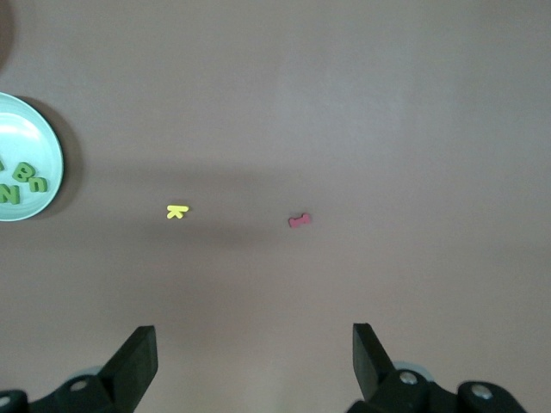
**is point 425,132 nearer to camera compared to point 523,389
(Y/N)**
Y

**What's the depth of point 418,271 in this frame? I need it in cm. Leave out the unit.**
56.0

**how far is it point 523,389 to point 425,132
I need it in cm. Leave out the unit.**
50.4

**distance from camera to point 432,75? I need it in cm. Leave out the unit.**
49.8

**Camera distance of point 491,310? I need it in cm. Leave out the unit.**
57.2

